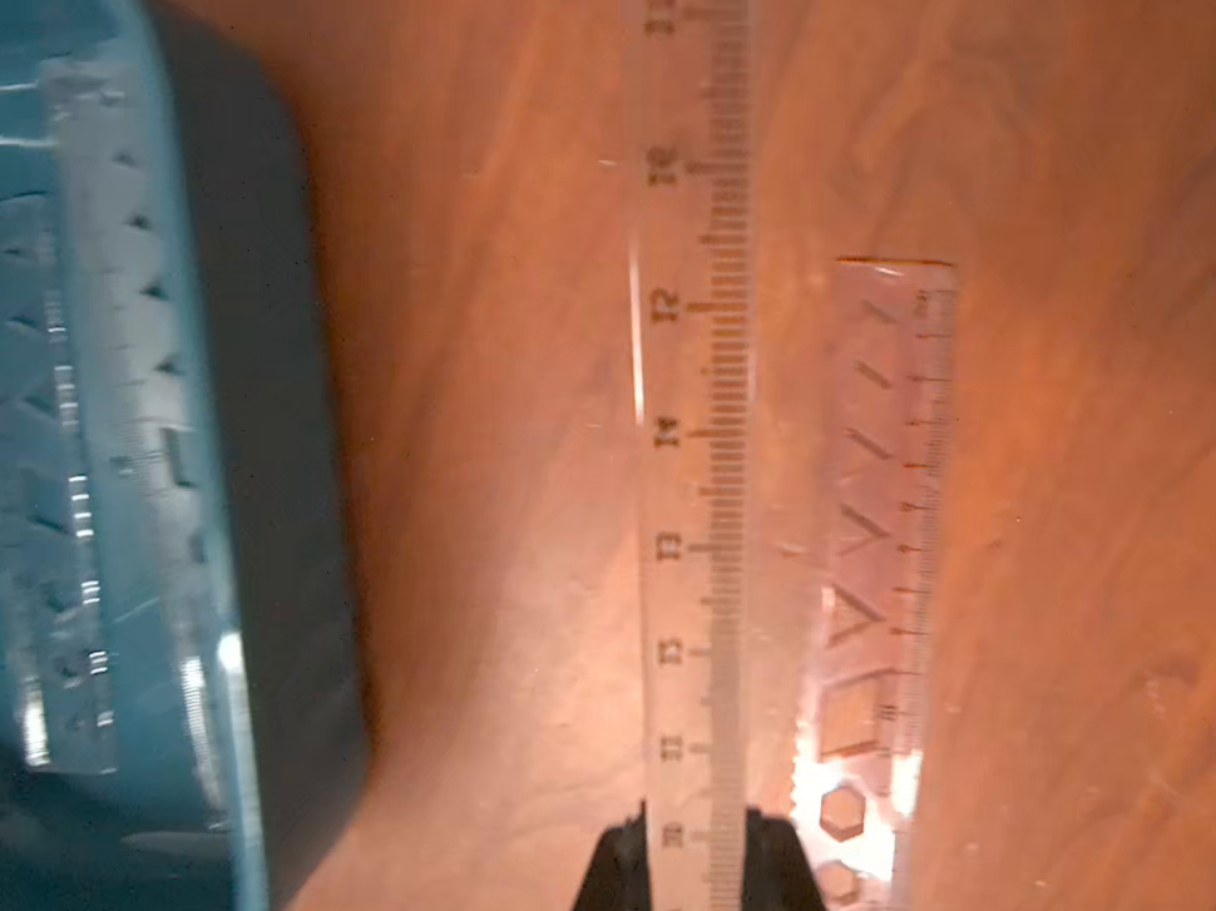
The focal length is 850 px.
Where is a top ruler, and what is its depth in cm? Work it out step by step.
Location: (854, 768)
Endpoints: (813, 646), (928, 655)
Apparent size = √((928 - 813)² + (655 - 646)²) = 115 px
Physical size ≈ 2.9 cm
Distance from the camera = focal length · physical size / apparent size = 850 · 2.9 / 115 = 21.4 cm
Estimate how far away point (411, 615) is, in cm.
23.3
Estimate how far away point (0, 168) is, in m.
0.233
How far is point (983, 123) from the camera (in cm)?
19.8
